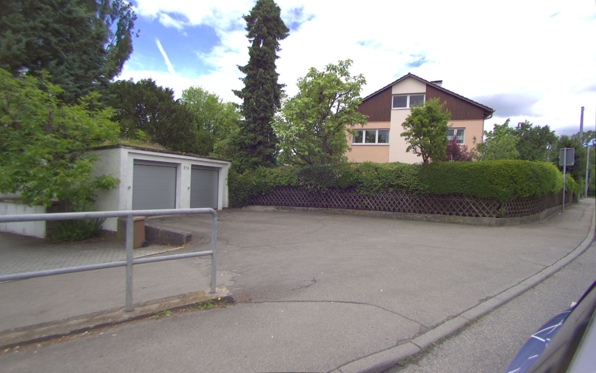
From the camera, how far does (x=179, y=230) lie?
9664mm

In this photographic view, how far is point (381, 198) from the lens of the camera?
42.6ft

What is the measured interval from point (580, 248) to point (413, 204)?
5.43 metres

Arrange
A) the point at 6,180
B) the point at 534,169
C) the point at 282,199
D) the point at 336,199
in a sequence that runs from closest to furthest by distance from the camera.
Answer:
1. the point at 6,180
2. the point at 534,169
3. the point at 336,199
4. the point at 282,199

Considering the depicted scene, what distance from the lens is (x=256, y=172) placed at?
15615 millimetres

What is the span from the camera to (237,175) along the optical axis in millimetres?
15990

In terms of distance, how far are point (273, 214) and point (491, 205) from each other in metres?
8.39

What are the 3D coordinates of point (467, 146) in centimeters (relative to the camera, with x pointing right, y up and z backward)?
(999, 199, -1774)

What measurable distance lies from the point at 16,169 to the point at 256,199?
9336mm

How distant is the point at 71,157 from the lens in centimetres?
1001

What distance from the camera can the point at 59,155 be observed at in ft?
32.5

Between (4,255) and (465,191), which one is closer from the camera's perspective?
(4,255)

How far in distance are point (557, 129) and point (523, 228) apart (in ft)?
173

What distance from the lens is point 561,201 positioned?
16922mm

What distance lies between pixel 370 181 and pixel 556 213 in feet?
30.7

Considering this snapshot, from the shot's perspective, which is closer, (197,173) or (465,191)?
(465,191)

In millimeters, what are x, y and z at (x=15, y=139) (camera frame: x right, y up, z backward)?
(-9478, 1431, -10477)

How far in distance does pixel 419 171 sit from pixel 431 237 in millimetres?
3880

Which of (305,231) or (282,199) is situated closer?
(305,231)

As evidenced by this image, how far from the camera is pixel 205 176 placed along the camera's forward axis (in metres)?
15.1

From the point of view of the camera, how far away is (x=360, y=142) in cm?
2444

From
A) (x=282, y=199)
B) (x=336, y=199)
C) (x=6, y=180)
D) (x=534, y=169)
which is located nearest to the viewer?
(x=6, y=180)

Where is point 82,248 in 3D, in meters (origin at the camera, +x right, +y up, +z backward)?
(-6.46, -1.94, -9.43)
